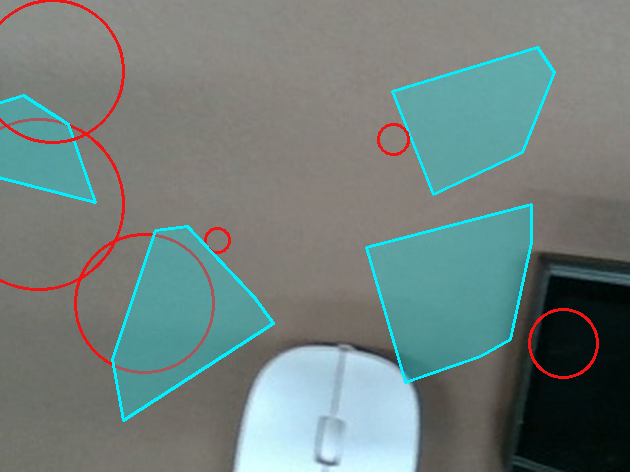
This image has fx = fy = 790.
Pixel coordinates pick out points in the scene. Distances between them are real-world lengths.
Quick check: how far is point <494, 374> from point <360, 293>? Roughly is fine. 0.05 m
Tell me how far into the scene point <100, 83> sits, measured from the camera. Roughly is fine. 0.25 m
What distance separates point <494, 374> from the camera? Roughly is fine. 0.25 m
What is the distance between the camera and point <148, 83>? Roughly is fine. 0.25 m
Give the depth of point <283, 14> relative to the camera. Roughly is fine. 0.24 m
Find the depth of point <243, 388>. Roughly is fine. 0.27 m
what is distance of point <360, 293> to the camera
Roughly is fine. 0.25 m
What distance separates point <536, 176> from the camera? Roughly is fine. 0.24 m
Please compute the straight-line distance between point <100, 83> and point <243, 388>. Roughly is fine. 0.11 m
